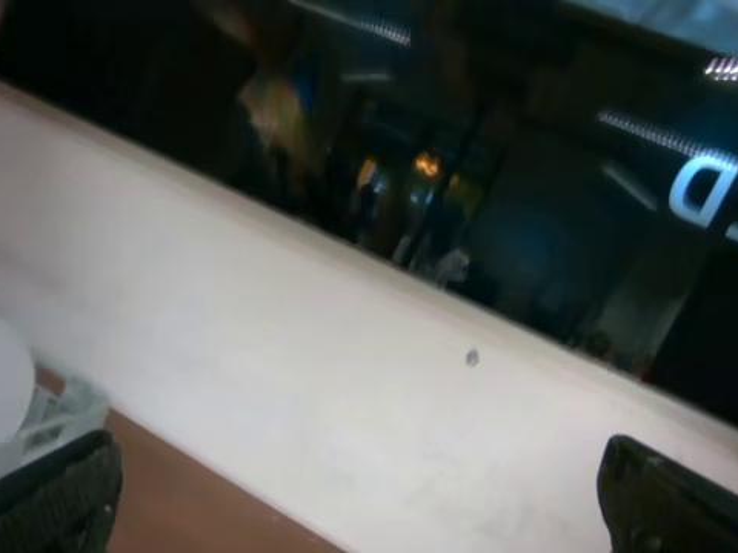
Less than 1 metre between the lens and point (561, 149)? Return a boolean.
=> true
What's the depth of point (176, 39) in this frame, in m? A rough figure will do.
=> 0.77
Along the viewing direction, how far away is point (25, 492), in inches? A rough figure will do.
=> 3
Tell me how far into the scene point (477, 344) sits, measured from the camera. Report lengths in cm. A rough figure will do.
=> 67
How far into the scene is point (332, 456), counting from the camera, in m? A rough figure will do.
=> 0.72
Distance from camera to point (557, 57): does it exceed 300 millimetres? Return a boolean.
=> true
